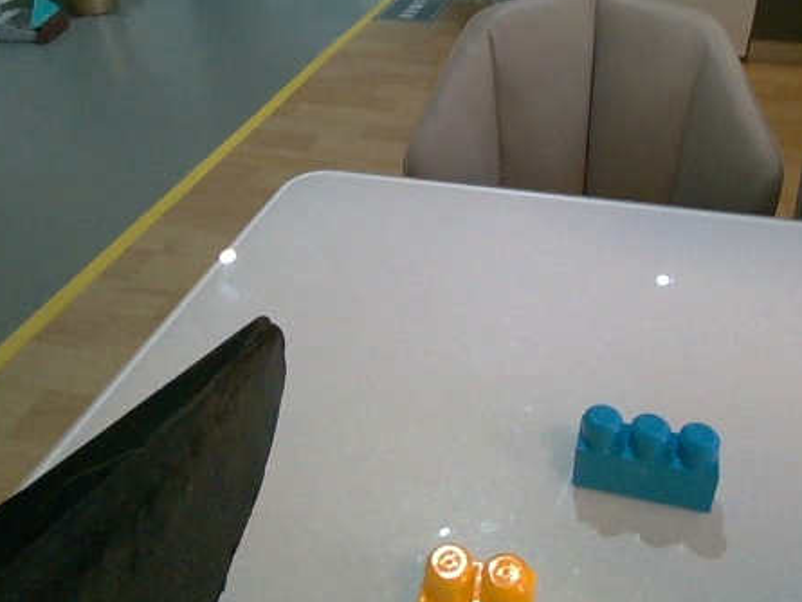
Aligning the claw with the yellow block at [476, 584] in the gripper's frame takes 1.0 inches to the left and 12.1 inches down.
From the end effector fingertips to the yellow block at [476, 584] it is 13.5 inches.
